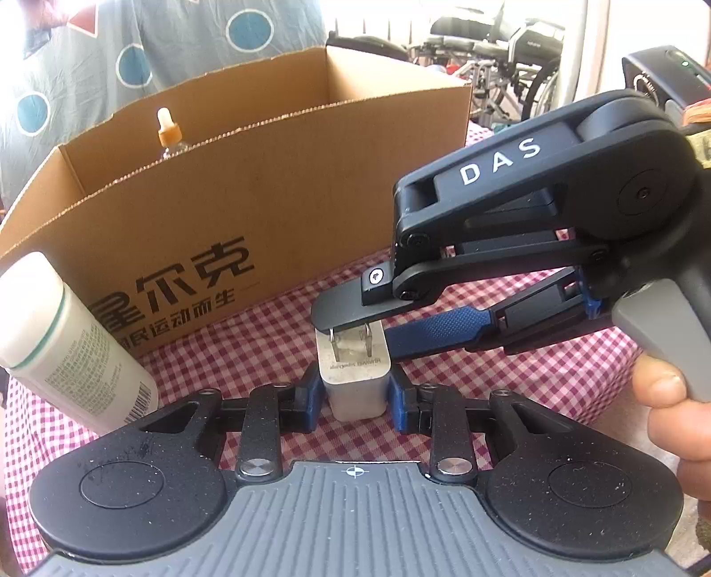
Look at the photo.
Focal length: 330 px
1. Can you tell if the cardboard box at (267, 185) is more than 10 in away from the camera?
No
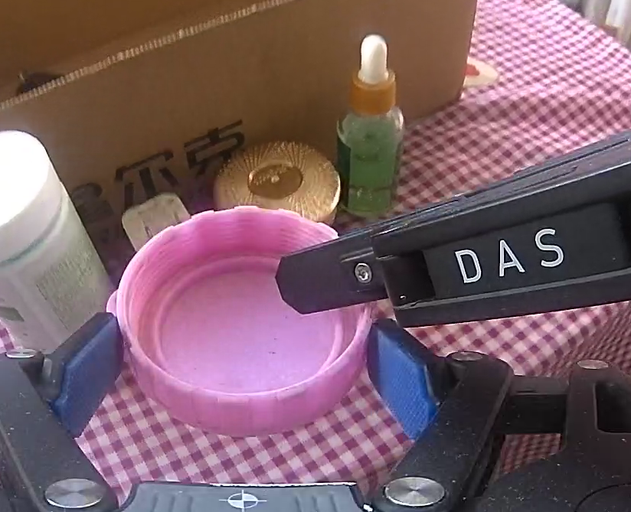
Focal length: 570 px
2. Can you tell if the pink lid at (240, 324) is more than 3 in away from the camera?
Yes
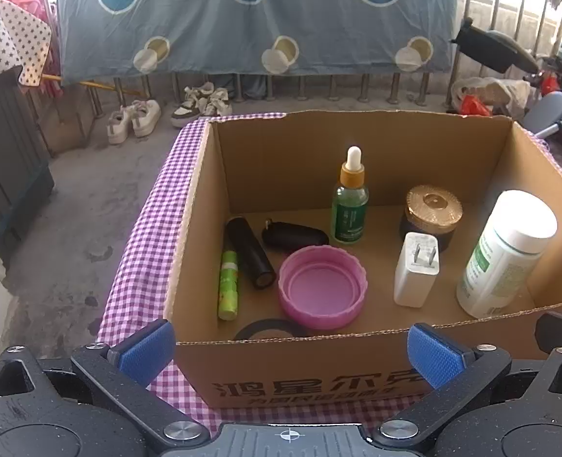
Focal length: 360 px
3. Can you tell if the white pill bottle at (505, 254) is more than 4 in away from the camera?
Yes
